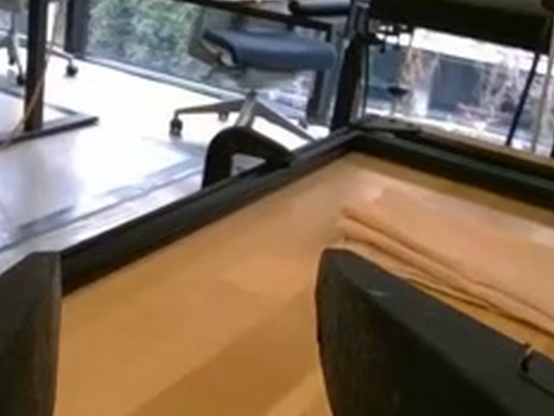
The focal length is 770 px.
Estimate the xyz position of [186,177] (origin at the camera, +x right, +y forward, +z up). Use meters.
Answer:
(-0.381, 3.170, 0.129)

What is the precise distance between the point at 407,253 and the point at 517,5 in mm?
618

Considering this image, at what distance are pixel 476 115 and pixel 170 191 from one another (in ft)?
4.380

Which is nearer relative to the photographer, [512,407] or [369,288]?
[512,407]

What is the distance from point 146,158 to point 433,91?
1.245m

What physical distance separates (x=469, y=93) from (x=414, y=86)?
0.217 meters

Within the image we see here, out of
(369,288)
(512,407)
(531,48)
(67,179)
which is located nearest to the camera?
(512,407)

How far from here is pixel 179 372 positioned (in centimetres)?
40.7

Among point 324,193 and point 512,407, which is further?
point 324,193

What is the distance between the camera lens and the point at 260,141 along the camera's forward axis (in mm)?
714

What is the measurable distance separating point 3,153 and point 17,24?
1.410 m

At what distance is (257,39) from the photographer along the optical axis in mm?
3499

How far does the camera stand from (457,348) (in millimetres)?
79

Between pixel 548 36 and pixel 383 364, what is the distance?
1072 mm

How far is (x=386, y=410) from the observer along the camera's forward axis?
0.290ft

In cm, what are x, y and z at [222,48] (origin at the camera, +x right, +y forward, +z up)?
(-26.0, 353.7, 73.6)

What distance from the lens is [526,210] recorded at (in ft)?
2.457

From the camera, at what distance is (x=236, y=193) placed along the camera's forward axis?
2.071ft

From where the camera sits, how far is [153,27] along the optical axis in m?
4.214

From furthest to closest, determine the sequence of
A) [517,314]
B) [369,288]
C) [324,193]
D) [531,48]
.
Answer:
[531,48] > [324,193] > [517,314] > [369,288]

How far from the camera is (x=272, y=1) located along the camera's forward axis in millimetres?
2251

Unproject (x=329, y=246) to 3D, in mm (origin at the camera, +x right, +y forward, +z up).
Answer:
(35, 592, -27)

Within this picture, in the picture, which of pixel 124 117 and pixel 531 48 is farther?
pixel 124 117
